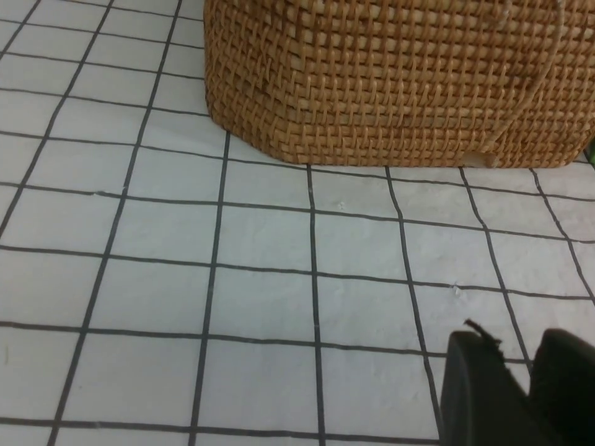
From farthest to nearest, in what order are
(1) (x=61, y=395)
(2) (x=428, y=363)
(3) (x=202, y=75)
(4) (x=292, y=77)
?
1. (3) (x=202, y=75)
2. (4) (x=292, y=77)
3. (2) (x=428, y=363)
4. (1) (x=61, y=395)

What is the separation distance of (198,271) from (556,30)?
0.221 metres

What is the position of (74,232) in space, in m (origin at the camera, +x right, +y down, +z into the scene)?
(-0.107, 0.005, 0.269)

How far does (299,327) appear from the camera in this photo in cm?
25.0

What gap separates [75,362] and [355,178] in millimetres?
186

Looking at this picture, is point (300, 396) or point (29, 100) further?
point (29, 100)

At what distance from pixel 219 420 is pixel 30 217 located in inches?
5.49

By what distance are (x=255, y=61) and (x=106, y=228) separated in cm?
11.9

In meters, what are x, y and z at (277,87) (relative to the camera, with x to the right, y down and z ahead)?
(-0.011, -0.074, 0.305)

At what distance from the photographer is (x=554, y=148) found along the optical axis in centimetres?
36.0

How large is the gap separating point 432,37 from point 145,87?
186 millimetres

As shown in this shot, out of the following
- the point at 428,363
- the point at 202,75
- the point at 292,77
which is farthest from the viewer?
the point at 202,75

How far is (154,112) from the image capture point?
13.77 inches

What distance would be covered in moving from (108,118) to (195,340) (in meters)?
0.167

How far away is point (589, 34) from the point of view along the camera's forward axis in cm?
30.4

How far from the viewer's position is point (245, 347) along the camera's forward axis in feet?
0.784

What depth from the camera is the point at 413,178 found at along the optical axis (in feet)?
1.130

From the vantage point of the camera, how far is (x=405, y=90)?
0.310m

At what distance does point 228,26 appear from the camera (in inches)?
12.18

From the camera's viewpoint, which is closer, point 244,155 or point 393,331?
point 393,331

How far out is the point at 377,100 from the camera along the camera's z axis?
312mm

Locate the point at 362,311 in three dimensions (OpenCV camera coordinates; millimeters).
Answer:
(31, 42, 263)
